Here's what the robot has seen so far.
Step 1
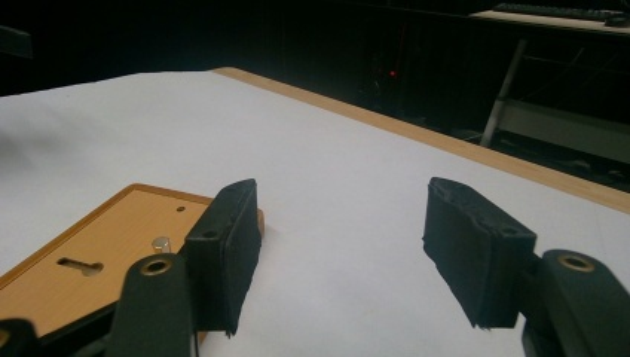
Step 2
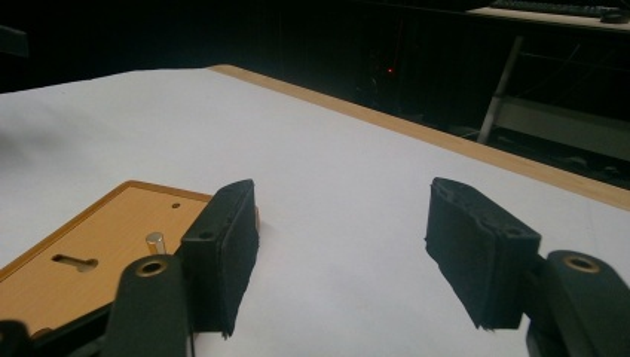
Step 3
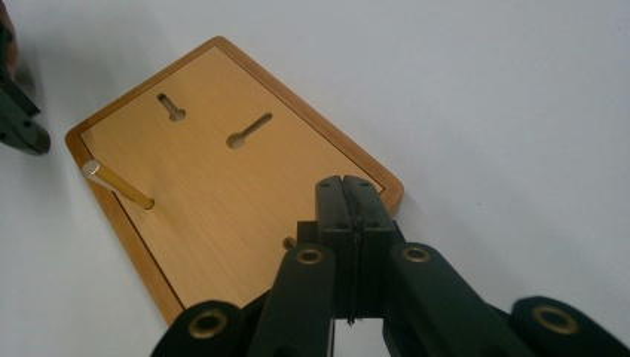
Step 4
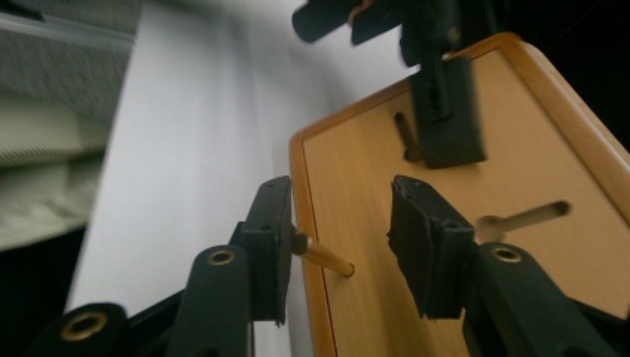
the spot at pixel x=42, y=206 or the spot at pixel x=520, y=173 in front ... the spot at pixel x=520, y=173
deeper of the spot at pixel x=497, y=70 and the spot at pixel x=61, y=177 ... the spot at pixel x=61, y=177
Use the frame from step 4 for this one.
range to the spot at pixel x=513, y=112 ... 14.1 centimetres
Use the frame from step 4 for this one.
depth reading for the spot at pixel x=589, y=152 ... 12.2 centimetres
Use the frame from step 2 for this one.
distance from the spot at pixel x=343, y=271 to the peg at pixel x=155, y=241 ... 12.5 centimetres
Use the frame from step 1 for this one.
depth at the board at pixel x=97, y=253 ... 20.2 centimetres
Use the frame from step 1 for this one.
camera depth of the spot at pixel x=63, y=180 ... 29.9 centimetres
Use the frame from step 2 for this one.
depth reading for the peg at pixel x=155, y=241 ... 19.7 centimetres
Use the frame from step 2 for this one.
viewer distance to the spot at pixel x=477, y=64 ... 182.0 centimetres
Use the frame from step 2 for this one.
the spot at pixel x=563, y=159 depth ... 169.5 centimetres
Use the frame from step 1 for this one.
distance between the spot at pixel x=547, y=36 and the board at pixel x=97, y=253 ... 107.5 centimetres
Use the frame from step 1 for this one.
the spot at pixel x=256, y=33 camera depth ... 143.7 centimetres
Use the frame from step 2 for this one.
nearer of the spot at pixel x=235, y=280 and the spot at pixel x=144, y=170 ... the spot at pixel x=235, y=280
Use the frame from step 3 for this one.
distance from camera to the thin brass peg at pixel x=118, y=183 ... 15.3 centimetres
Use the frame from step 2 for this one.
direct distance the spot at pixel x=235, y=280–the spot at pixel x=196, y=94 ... 48.5 centimetres
